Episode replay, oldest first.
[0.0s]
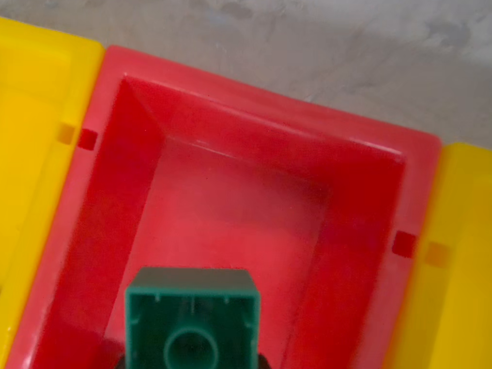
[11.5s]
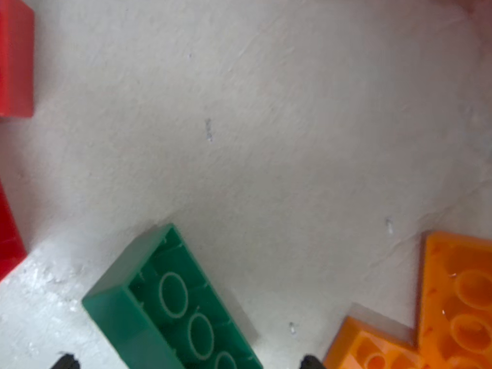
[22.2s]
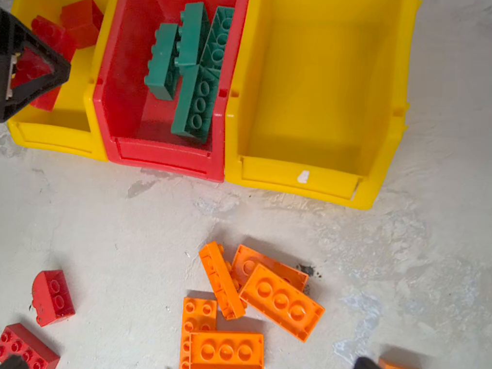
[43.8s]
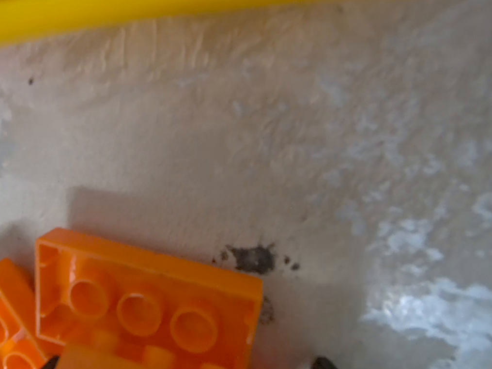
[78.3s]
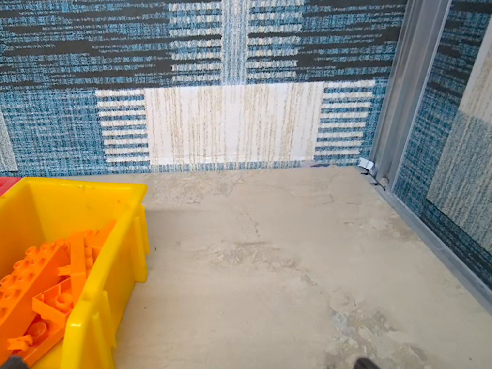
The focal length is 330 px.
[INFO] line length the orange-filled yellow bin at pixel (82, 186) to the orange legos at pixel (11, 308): 11 cm
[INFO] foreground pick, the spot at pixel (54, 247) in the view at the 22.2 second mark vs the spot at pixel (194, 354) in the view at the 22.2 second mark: the spot at pixel (194, 354) in the view at the 22.2 second mark
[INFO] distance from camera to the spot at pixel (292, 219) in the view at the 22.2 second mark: 31 cm
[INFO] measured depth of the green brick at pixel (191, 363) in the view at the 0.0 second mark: 7 cm
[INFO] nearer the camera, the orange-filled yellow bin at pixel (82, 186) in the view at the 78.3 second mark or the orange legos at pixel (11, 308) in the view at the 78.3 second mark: the orange legos
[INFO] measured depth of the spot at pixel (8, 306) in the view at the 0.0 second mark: 10 cm
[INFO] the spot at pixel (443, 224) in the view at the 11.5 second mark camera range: 14 cm
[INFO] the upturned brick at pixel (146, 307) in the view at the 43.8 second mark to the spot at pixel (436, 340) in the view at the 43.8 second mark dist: 8 cm
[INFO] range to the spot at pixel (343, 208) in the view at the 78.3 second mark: 41 cm
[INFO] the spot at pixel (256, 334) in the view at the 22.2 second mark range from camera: 28 cm
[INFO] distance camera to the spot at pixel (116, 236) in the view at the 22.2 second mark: 33 cm
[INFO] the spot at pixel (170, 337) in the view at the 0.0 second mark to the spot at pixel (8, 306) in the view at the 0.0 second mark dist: 8 cm
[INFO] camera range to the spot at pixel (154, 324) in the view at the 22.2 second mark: 31 cm
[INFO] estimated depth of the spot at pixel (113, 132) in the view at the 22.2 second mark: 30 cm
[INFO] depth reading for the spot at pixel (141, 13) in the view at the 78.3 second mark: 41 cm
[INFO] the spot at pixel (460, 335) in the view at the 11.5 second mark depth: 14 cm
